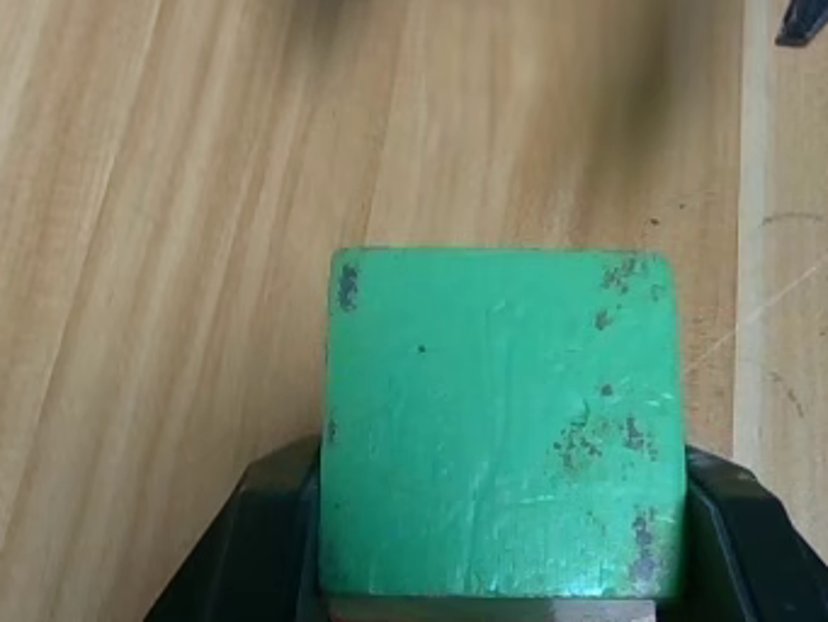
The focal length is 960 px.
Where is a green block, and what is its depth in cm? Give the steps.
Location: (506, 411)
Edge pixels: (326, 436), (683, 436)
Apparent size = 683 - 326 = 357 px
Physical size ≈ 3.8 cm
Depth = focal length * physical size / apparent size = 960 * 3.8 / 357 = 10.2 cm
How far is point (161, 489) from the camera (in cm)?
18.4
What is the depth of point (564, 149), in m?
0.215
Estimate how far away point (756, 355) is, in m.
0.198
